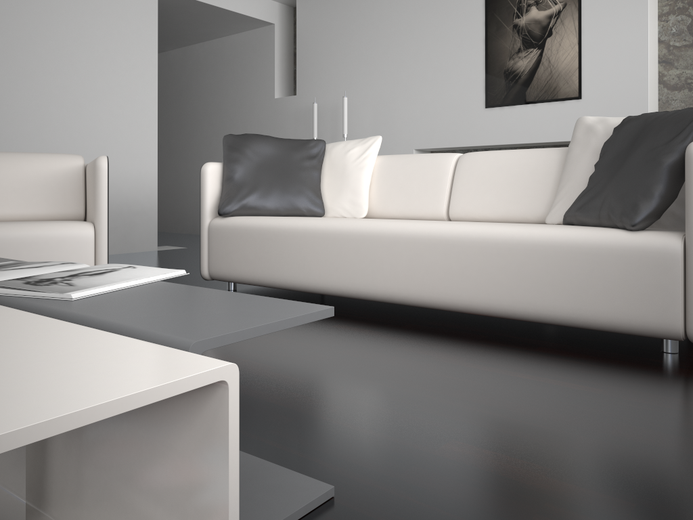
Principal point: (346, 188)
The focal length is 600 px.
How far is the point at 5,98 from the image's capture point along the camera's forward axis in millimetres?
4191

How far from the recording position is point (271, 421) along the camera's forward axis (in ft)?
4.31

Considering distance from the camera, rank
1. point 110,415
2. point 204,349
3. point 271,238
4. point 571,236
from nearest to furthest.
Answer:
point 110,415 → point 204,349 → point 571,236 → point 271,238

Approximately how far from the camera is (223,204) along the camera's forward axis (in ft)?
9.80

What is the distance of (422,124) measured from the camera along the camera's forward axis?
5101mm

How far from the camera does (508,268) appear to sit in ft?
6.81

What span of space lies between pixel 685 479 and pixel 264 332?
0.80 m

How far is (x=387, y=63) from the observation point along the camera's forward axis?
5336 millimetres

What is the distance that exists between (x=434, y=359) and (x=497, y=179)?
3.85ft

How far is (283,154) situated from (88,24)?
2.52 metres

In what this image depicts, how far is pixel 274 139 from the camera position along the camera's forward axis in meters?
3.20

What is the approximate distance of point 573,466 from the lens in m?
1.10

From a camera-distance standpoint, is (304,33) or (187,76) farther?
(187,76)

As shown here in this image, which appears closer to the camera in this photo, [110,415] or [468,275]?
[110,415]

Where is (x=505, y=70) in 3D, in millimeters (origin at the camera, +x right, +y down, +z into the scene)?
(1233, -919, 4630)

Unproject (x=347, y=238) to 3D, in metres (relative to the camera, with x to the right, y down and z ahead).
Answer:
(0.00, 0.21, 2.49)

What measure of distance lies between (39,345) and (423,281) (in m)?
1.68

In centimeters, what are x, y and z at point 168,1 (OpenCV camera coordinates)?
(-164, -173, 549)

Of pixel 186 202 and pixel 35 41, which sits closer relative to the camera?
pixel 35 41

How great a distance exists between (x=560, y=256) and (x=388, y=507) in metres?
1.23

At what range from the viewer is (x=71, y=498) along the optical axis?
0.86m

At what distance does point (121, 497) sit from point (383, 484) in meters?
0.45

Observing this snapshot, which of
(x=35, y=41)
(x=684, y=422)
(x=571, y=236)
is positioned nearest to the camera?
(x=684, y=422)
